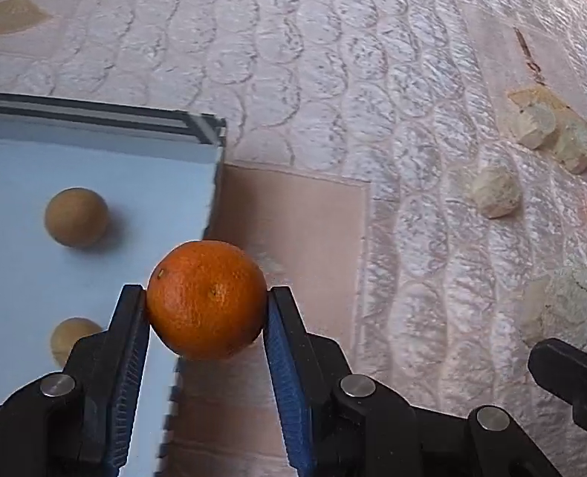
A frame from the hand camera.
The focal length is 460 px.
> Check whether the distance from the camera to the striped box @ <91, 123> is below 10 centimeters. Yes or no?
No.
> Is it the surface at <548, 125> or the surface at <403, 6> that's closer to the camera?
surface at <548, 125>
> Camera distance of the surface at <14, 203>, in centimetres? Roughly is fine. Leave out the unit.
19
> Which is farther from the spot the photo was taken from, the surface at <40, 331> or the surface at <144, 156>?
surface at <144, 156>
> what is distance of the surface at <176, 174> to the camera
Answer in centimetres. Roughly is fine. Leave out the unit.
22
> What's the z-distance of the surface at <366, 261> from the camera, in centimetres? Roughly is fine. Leave out the unit.
21
> Work out how far the striped box @ <91, 123> is from the surface at <144, 156>. Answer in centimetres. Roughly is fine. Leave out the unit.
3
